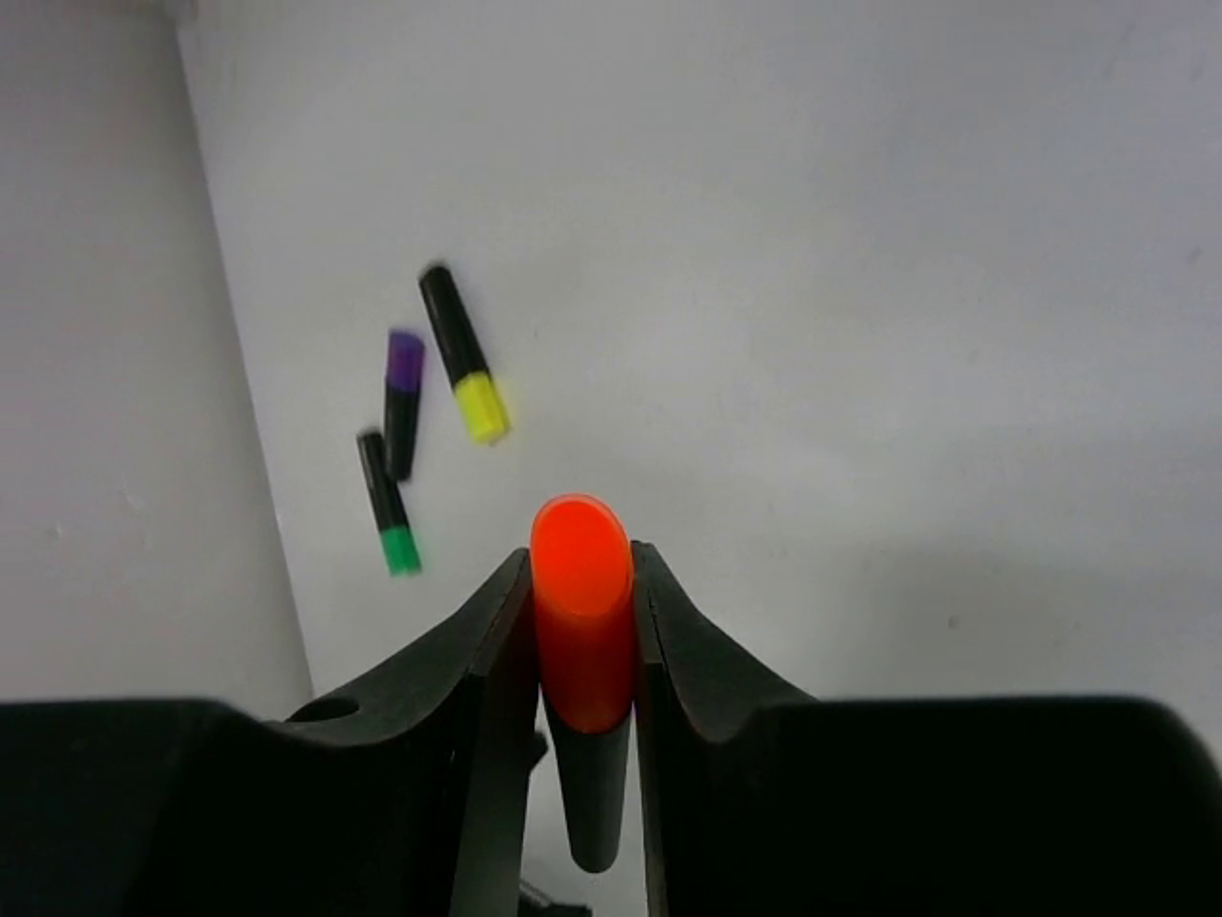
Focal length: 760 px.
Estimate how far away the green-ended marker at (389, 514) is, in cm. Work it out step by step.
Physical span ≈ 10.4 cm
Endpoints: (365, 430), (406, 574)
Span in the image = sqrt((406 - 365)^2 + (574 - 430)^2) = 150 px
Distance from the camera = focal length * physical span / span in the image = 760 * 10.4 / 150 = 52.7 cm
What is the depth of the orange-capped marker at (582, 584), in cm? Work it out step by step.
Physical span ≈ 3.9 cm
Endpoints: (582, 495), (582, 730)
Span in the image = 730 - 495 = 235 px
Distance from the camera = focal length * physical span / span in the image = 760 * 3.9 / 235 = 12.6 cm
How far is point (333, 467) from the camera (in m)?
0.605
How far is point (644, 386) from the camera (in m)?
0.338
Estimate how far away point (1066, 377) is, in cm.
21.5
